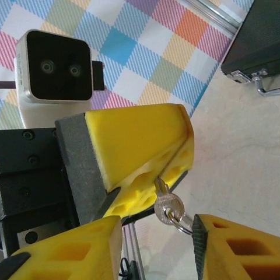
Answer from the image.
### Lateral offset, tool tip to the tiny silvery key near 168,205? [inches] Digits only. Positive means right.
+0.2

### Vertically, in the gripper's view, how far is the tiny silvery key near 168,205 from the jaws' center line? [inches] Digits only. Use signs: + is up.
+0.2

